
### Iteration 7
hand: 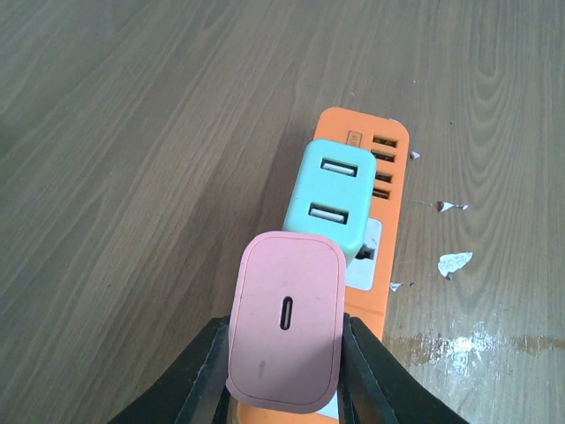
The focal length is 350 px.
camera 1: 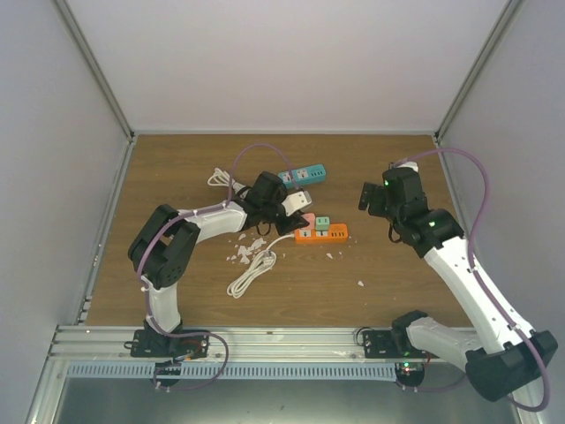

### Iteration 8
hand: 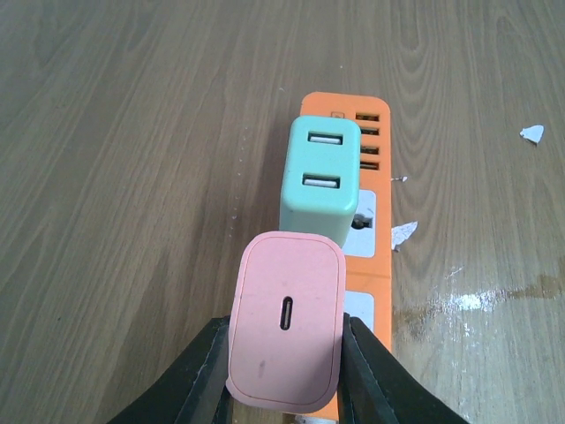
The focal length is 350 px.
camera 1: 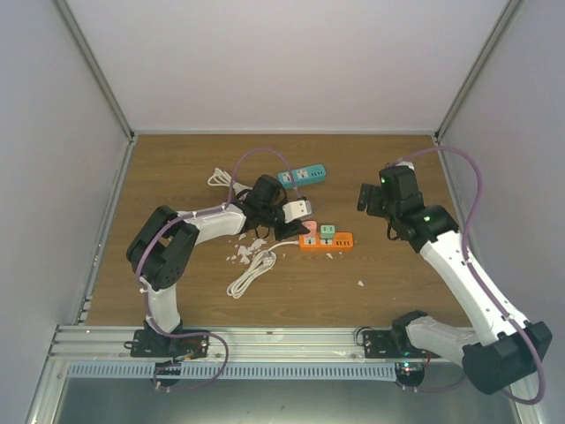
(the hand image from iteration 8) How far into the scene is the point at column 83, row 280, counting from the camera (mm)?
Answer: About 177 mm.

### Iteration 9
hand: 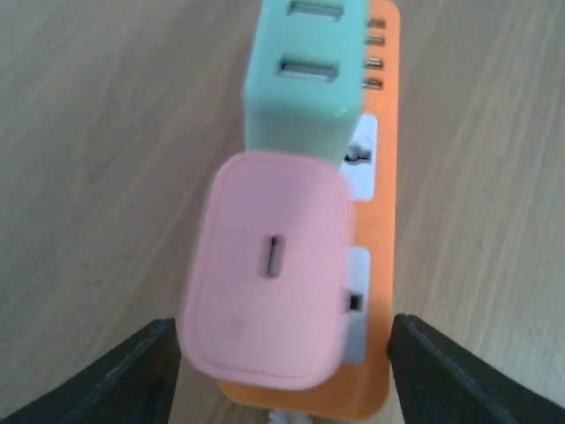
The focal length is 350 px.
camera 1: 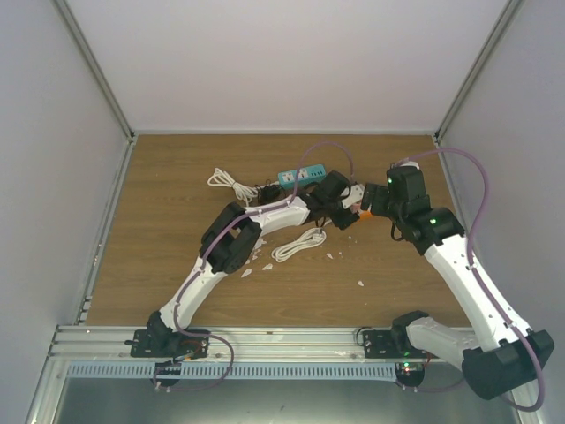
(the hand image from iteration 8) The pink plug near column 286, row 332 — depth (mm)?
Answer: 83 mm or so.
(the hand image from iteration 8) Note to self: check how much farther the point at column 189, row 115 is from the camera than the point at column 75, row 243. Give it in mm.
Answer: Roughly 41 mm farther from the camera.
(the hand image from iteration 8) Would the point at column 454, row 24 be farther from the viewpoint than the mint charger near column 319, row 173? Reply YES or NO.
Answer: YES.
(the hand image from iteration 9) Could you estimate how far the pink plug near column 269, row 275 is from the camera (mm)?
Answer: 64 mm, roughly.
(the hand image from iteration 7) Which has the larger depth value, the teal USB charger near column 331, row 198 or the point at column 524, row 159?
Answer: The point at column 524, row 159, I'd say.
